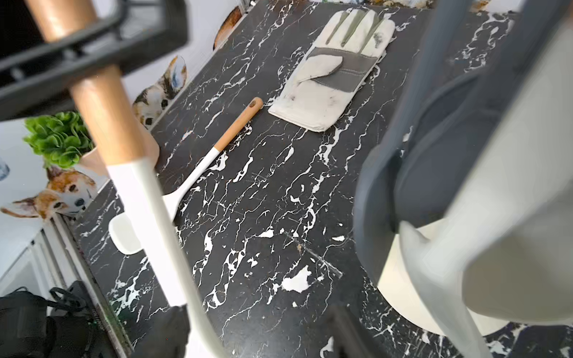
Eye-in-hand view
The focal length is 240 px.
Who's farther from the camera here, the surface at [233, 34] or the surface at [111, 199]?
The surface at [233, 34]

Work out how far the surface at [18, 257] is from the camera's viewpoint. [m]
0.486 m

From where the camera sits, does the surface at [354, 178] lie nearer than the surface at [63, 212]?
Yes

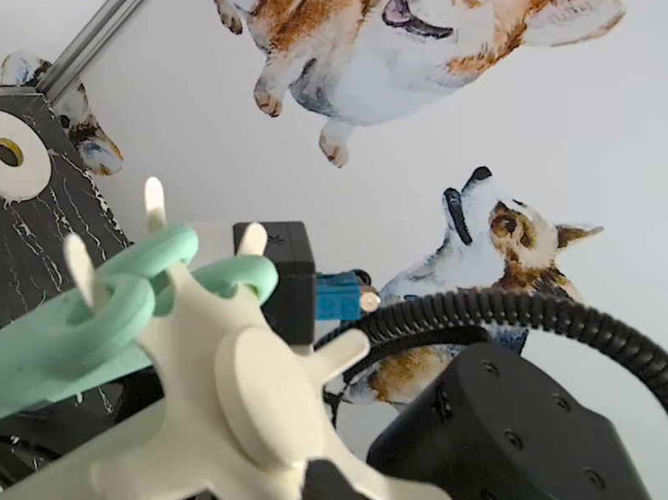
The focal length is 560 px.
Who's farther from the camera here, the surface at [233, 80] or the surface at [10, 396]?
The surface at [233, 80]

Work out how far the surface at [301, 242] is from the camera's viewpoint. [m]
0.189 m

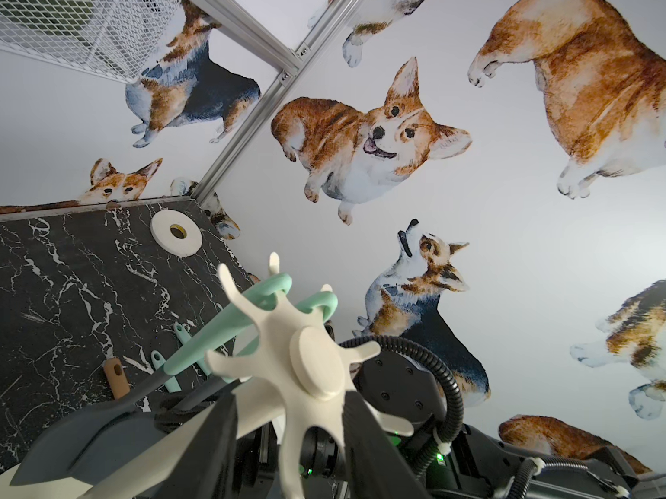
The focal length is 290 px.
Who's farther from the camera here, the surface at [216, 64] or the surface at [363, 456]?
The surface at [216, 64]

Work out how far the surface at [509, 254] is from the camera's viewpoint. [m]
0.624 m

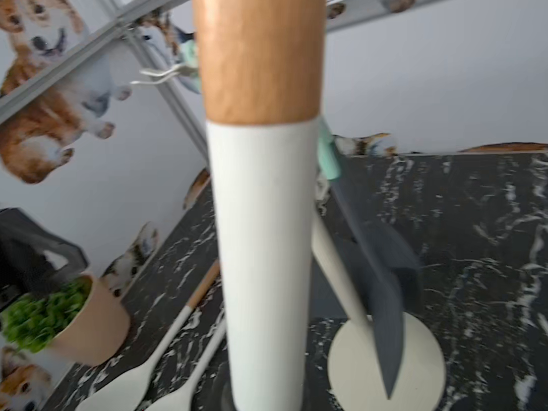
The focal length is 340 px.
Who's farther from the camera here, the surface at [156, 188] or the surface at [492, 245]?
The surface at [156, 188]

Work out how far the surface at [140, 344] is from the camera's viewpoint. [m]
0.648 m

